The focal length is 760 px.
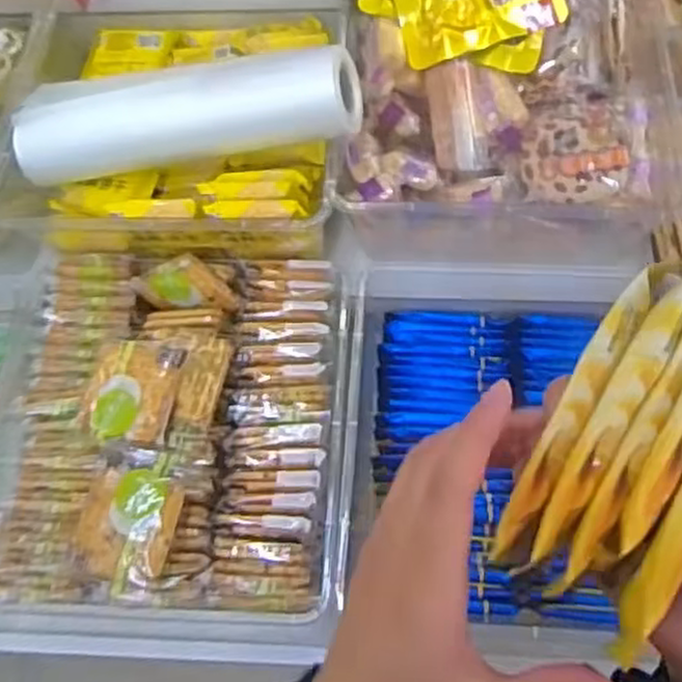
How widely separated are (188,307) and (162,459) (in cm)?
13.9

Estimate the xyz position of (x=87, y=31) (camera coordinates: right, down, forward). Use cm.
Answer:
(-26.9, -33.4, 78.4)

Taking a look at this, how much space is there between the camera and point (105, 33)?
753mm

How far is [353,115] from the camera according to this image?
60.8 centimetres

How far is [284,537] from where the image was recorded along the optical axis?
2.024 feet

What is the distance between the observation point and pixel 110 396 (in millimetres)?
623

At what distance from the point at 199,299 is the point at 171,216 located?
85 millimetres

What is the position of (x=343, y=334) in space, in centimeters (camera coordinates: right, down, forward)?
(0.4, -1.1, 67.4)

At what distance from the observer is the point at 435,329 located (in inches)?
29.15

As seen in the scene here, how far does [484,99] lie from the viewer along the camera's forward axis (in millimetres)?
640

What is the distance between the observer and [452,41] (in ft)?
2.07

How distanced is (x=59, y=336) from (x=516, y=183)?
418mm

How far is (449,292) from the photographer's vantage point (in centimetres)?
73.8

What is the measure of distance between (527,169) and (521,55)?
100 millimetres

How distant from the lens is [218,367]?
63.8 cm

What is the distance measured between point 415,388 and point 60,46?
0.51m

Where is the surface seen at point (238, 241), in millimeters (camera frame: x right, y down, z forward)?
(-87, -91, 657)
